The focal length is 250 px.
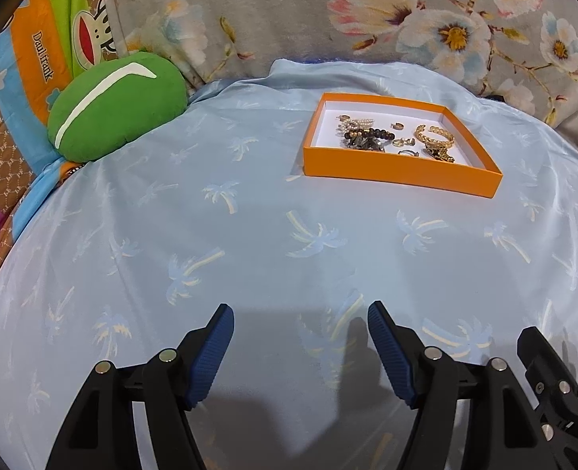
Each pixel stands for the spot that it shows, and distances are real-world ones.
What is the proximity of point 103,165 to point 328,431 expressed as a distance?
1.613 ft

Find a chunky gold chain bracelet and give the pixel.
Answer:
[434,136]

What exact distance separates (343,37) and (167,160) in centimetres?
41.3

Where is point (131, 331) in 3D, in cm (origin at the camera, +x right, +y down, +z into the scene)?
(-10.8, 6.4, 13.1)

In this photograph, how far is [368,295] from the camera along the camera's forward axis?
0.455 feet

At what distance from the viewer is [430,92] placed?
1.114 feet

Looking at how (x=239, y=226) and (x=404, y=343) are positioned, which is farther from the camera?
(x=239, y=226)

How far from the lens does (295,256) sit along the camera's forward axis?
0.165 meters

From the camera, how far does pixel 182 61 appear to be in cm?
44.7

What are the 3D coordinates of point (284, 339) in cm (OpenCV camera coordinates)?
(-0.3, 5.7, 12.5)

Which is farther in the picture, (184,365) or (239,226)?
(239,226)

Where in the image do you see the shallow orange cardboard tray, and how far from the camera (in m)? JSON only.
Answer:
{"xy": [399, 173], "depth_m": 0.204}

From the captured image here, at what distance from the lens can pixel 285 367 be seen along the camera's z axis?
0.114 m

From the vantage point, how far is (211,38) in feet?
1.305

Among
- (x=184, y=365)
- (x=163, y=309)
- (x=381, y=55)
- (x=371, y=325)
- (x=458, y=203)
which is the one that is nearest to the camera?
(x=184, y=365)

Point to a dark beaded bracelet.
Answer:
(365, 134)

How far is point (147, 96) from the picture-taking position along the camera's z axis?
15.63 inches

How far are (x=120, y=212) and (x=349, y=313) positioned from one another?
0.830 ft

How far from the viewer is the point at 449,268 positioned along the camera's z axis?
144 mm

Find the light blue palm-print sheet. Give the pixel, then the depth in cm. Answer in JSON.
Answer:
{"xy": [260, 241], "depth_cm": 17.8}

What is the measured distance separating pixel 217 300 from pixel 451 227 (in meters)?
0.187

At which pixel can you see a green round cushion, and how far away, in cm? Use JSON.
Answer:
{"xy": [116, 106], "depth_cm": 35.9}
